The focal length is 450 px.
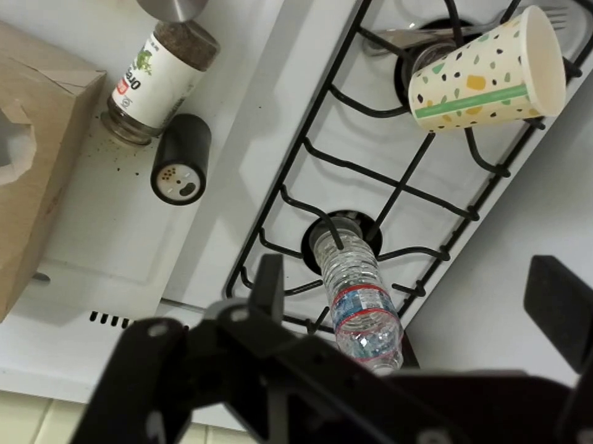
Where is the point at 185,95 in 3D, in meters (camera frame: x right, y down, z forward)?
(-0.086, -0.098, 0.356)

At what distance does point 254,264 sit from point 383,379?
0.458 meters

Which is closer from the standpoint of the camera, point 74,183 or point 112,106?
point 112,106

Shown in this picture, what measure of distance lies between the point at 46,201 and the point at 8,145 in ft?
0.224

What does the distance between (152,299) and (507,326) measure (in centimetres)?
40.1

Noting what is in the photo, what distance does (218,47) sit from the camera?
1.128 ft

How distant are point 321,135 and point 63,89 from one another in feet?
0.774

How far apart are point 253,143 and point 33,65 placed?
0.642 ft

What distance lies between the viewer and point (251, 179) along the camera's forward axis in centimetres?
47.3

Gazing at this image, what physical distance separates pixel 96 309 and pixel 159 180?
0.237 m

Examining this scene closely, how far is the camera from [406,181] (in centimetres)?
47.5

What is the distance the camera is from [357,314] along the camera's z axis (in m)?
0.412

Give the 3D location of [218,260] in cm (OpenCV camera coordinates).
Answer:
(-8.8, 4.4, 52.0)

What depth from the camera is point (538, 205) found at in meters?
0.513

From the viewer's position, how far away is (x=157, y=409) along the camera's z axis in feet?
0.282

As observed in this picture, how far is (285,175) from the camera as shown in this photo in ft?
1.556

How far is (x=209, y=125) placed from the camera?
404mm

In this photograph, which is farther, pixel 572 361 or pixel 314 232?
pixel 314 232

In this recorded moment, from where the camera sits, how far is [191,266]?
519 mm

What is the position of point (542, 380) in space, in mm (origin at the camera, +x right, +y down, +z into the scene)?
(51, 33, 92)

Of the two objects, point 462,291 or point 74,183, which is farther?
point 462,291

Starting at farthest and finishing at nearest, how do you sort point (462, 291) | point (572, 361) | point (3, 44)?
point (462, 291), point (3, 44), point (572, 361)

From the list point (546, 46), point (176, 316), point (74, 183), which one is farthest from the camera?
point (176, 316)
